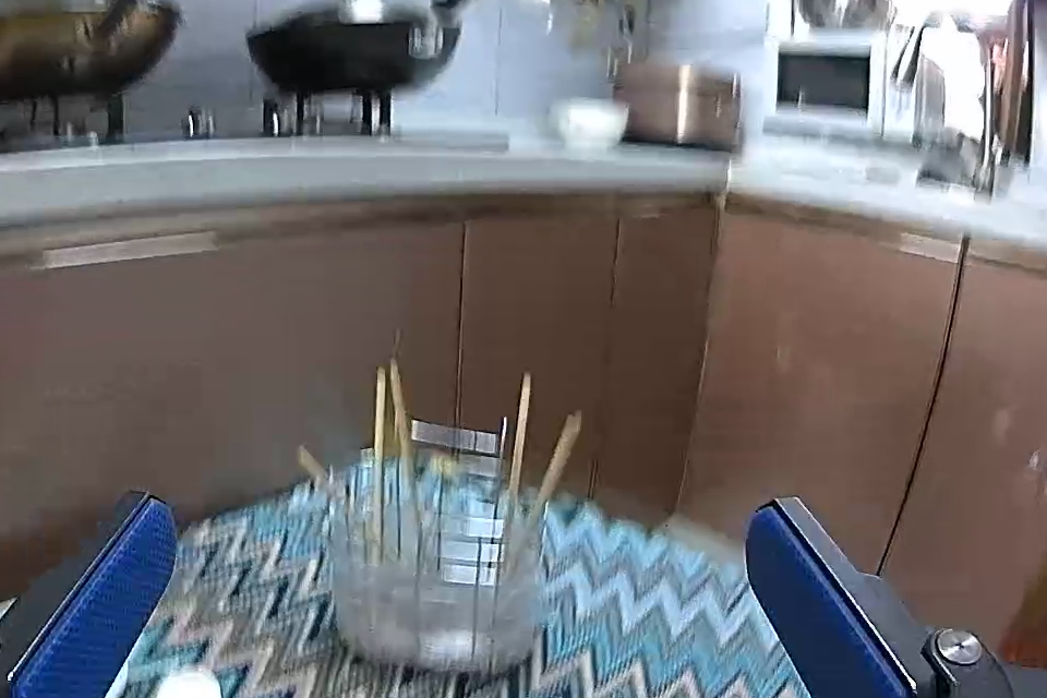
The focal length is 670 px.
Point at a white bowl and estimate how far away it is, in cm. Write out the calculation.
Location: (588, 124)
Edges: (548, 123), (625, 127)
Size in the image = sqrt((625 - 548)^2 + (127 - 123)^2) = 77 px
Actual size ≈ 17.3 cm
Depth = focal length * actual size / size in the image = 670 * 17.3 / 77 = 150.5 cm
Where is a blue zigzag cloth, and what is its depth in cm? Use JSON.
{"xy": [661, 681], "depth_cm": 41.0}
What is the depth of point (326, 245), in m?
0.63
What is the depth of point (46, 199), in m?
0.44
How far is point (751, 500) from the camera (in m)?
1.14
